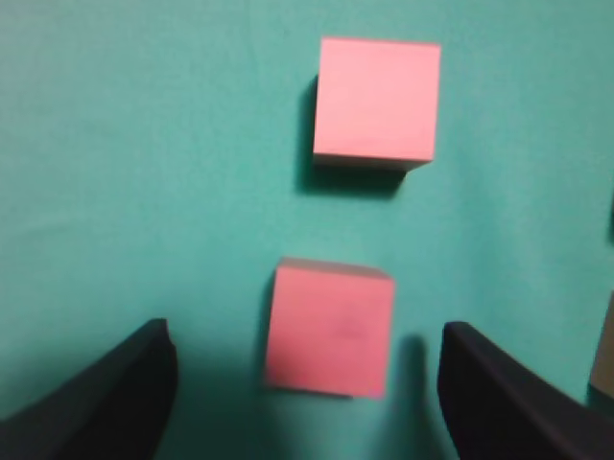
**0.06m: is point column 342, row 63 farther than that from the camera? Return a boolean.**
true

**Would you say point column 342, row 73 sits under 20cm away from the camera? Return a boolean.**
true

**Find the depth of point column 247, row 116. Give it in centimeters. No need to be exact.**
I'd say 15cm.

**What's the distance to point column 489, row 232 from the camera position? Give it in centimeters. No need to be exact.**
15cm.

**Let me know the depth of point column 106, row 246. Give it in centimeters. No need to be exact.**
I'd say 15cm.

